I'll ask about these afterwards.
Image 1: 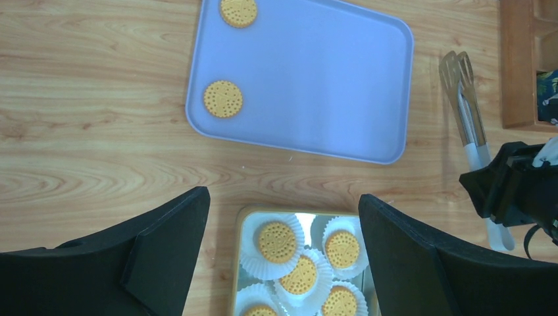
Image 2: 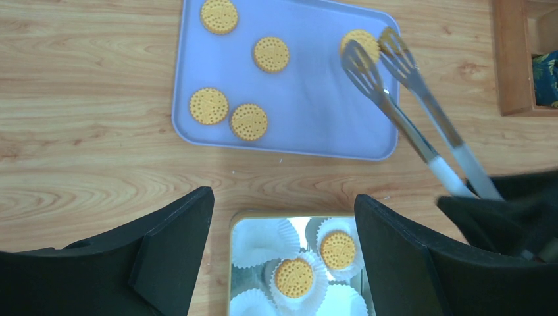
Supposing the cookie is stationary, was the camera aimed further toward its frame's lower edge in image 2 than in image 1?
yes

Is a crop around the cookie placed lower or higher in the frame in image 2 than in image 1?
higher

